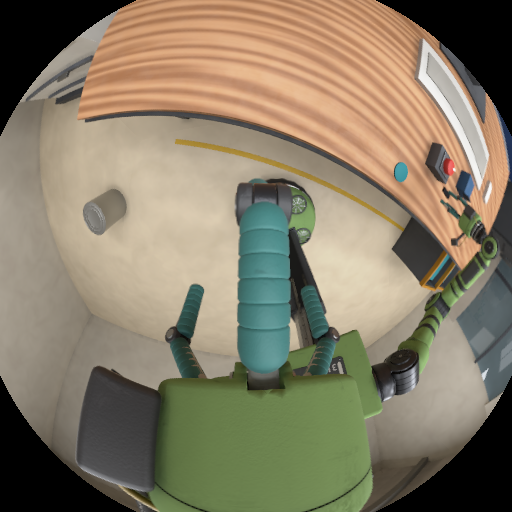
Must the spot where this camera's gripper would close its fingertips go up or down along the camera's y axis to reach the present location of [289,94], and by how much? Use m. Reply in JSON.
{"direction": "up", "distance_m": 0.372}

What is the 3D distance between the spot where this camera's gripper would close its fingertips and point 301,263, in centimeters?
77.8

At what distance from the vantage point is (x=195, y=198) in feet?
4.060

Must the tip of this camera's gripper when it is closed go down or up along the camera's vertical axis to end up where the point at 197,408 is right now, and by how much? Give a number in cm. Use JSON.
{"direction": "down", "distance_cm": 2.9}

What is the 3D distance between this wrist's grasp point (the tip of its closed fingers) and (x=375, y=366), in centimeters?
39.3

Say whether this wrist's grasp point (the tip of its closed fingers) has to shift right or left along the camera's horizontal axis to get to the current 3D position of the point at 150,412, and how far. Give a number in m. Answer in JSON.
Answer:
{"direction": "left", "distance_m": 0.026}

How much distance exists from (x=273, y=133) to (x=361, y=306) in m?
2.714

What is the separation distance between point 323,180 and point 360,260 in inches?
40.92

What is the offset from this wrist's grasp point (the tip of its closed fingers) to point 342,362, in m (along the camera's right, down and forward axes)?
(0.198, 0.236, 0.168)

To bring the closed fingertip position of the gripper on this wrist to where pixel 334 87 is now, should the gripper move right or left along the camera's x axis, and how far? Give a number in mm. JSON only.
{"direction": "right", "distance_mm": 190}

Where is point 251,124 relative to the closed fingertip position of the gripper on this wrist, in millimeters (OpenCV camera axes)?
(-10, -332, 204)

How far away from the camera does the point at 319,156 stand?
1.053 meters

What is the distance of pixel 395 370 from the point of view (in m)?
0.217

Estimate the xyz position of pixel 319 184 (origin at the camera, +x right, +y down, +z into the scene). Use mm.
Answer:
(496, -559, 1188)

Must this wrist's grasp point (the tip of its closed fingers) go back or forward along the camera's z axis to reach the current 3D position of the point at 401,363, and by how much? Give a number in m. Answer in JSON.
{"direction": "forward", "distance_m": 0.087}

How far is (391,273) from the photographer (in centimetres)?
183.1

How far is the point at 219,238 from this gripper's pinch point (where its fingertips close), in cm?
138.4

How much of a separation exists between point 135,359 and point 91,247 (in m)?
2.335

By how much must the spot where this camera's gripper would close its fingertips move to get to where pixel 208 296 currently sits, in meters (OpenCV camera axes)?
(-0.565, 0.477, 1.809)

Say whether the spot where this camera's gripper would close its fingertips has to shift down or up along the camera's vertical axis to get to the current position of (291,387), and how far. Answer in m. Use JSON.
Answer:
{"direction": "down", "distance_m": 0.024}
